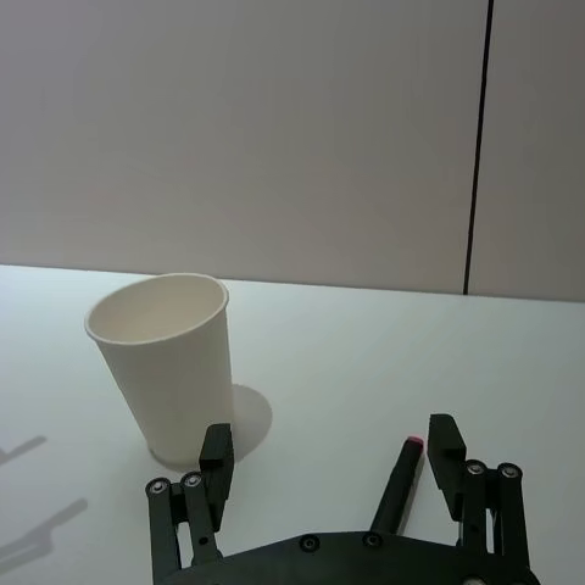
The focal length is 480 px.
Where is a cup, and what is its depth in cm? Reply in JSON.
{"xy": [168, 386], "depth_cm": 29.6}
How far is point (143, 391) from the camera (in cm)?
29.7
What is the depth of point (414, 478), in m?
0.320
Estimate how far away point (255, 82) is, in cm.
45.5
